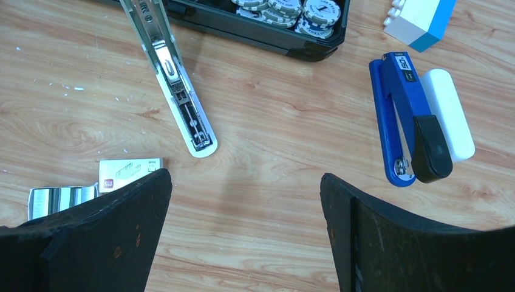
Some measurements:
distance camera the white poker chip at x=322, y=11
Approximately 10.4 inches.
Longest visible extent of the stapler at x=424, y=131?
Approximately 4.6 inches.
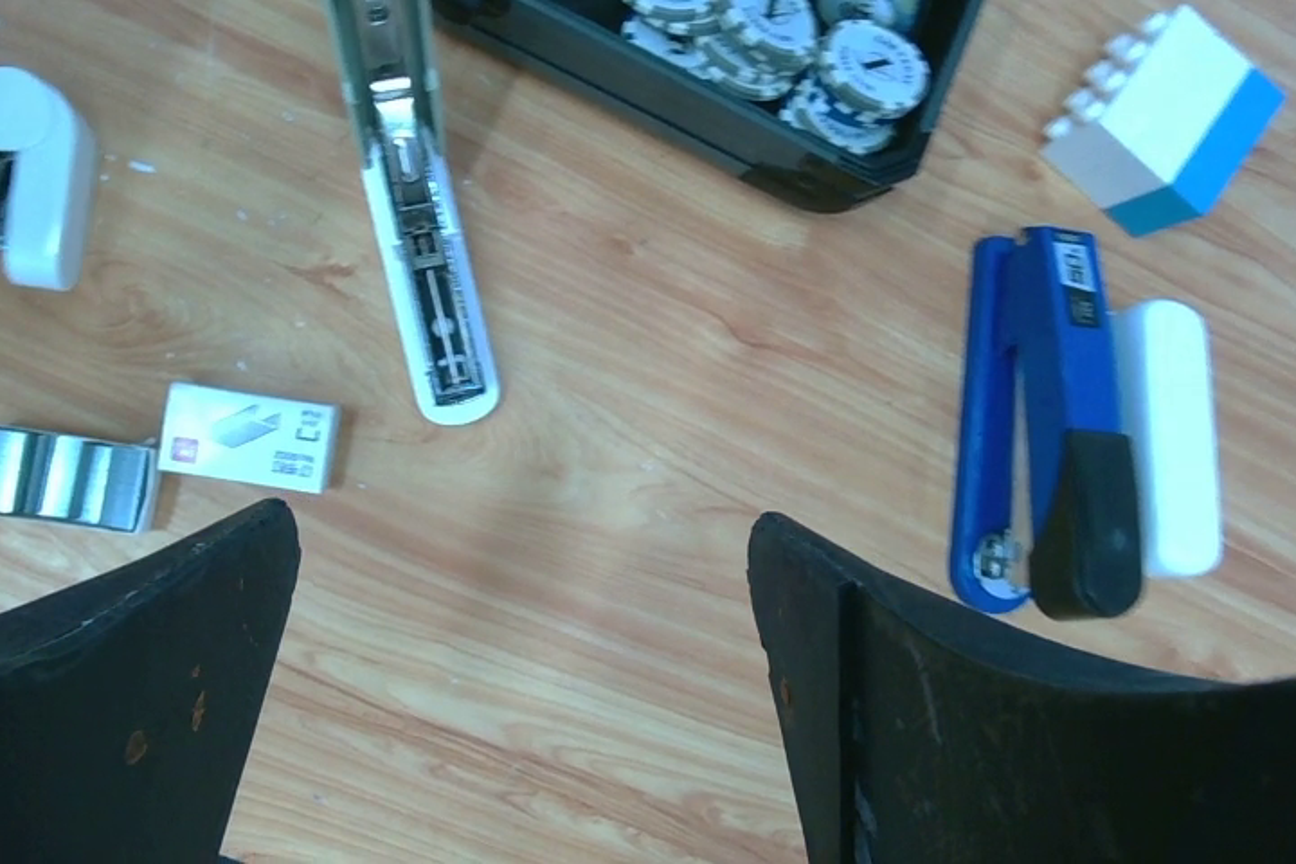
distance camera the white poker chip at x=873, y=67
Approximately 10.5 inches.
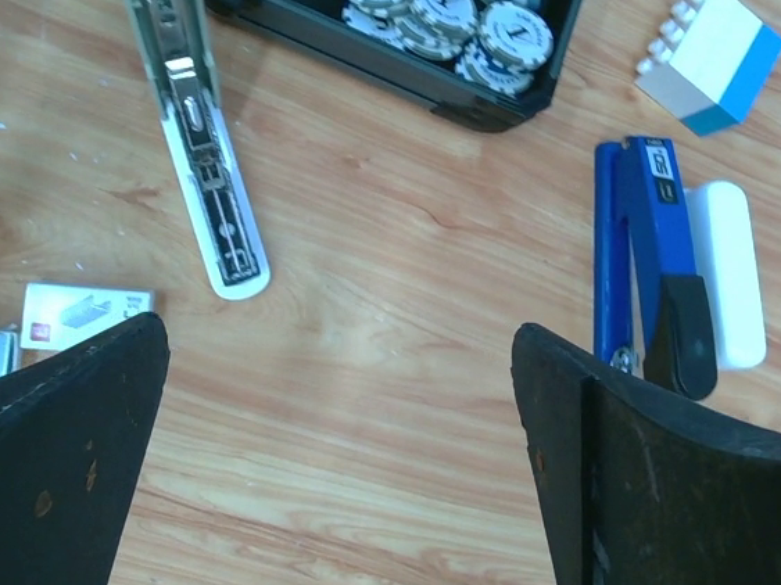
distance camera the stapler at x=674, y=236
Approximately 12.2 inches.
